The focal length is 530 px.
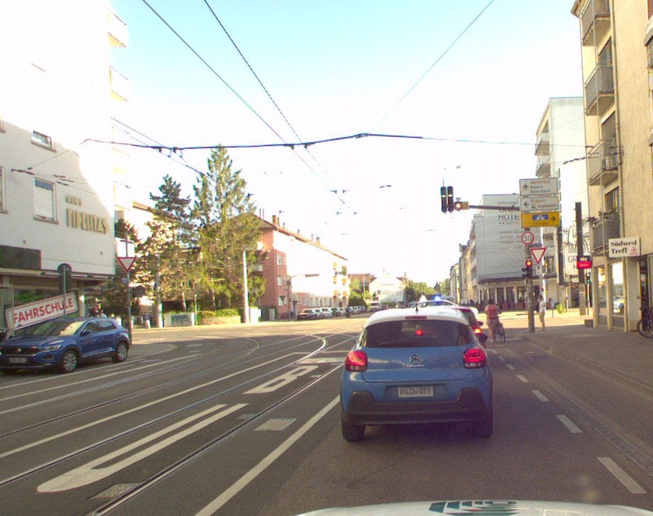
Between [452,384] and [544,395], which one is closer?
[452,384]

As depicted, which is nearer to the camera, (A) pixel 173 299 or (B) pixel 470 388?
(B) pixel 470 388

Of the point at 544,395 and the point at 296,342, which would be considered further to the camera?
the point at 296,342

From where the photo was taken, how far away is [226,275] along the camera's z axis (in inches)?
2564

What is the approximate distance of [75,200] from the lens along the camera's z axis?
83.3 feet

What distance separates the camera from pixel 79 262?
25404mm

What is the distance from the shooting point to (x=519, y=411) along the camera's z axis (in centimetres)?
683

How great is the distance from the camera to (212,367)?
15423 millimetres

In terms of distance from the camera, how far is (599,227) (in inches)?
715

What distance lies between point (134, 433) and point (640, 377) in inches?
299

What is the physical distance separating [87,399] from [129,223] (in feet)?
213

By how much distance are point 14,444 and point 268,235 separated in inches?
2649

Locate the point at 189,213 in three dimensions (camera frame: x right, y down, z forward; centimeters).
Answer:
(-1436, -478, 6753)

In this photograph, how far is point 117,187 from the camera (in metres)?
29.9

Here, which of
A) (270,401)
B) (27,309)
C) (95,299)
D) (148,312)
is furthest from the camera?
(148,312)

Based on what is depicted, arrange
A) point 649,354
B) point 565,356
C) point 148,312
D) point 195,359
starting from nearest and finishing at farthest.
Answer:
point 649,354 < point 565,356 < point 195,359 < point 148,312

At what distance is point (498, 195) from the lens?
71.3 meters

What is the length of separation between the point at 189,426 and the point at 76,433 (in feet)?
4.49

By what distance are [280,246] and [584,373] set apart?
224ft

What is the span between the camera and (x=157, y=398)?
10.4m

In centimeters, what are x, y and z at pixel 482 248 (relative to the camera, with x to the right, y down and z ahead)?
(2176, -137, 7134)

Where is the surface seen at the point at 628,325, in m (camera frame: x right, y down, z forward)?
(10.51, 2.25, 16.60)

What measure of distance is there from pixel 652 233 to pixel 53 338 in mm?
17783
